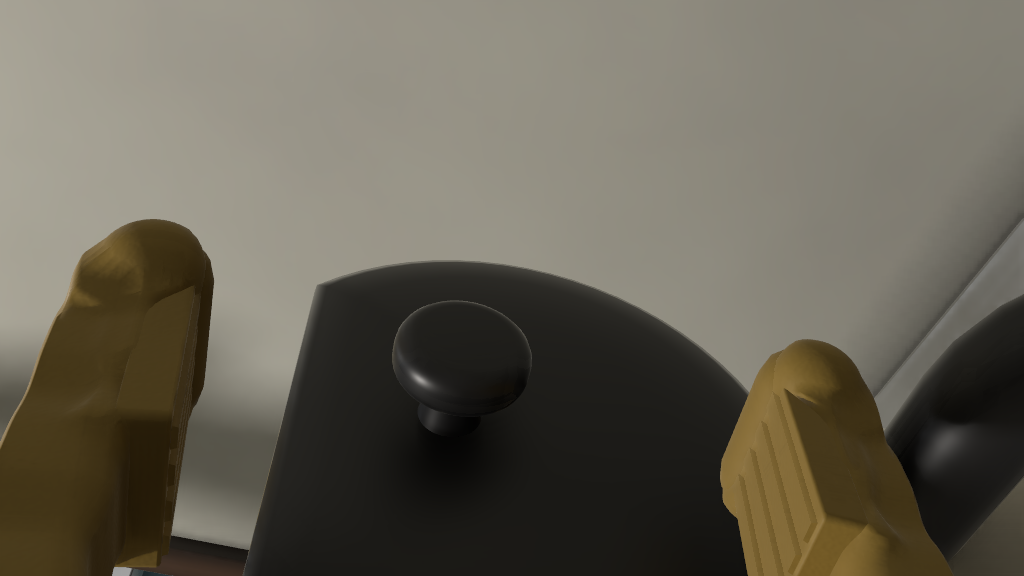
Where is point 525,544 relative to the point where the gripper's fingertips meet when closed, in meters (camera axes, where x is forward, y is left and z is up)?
(0.010, -0.006, -0.029)

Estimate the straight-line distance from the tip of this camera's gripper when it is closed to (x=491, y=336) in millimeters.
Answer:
20

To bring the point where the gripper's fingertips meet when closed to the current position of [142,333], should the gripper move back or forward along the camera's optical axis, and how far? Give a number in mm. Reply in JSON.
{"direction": "back", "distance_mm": 31}

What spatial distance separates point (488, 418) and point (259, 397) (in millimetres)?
373

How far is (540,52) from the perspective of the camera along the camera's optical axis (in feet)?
1.270

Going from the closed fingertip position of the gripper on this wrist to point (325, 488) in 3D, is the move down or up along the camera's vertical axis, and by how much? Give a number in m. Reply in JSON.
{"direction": "down", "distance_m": 0.021}

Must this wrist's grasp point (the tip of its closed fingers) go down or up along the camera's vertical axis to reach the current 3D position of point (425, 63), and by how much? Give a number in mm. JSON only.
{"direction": "up", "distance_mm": 109}

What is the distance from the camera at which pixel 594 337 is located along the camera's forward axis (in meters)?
0.192

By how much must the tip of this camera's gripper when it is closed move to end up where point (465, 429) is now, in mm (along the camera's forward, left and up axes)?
(25, 4, -13)

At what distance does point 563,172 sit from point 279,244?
14.5 centimetres

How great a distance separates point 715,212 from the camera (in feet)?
1.439

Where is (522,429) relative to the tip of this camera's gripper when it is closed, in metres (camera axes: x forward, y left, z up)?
(0.029, -0.006, -0.013)

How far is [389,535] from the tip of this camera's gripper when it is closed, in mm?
32

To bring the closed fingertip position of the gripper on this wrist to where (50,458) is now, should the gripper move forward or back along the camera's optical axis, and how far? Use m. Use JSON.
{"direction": "back", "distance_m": 0.051}

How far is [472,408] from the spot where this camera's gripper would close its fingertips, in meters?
0.014

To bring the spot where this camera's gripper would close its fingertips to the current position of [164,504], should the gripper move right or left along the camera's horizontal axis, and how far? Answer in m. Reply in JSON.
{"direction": "left", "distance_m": 0.034}

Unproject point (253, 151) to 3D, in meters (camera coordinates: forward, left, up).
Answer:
(0.414, 0.119, 0.063)

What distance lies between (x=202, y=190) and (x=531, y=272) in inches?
10.42

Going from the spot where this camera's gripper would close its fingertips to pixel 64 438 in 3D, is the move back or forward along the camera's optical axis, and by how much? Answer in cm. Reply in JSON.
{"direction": "back", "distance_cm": 4.8}

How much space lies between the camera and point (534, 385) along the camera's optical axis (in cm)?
17.4
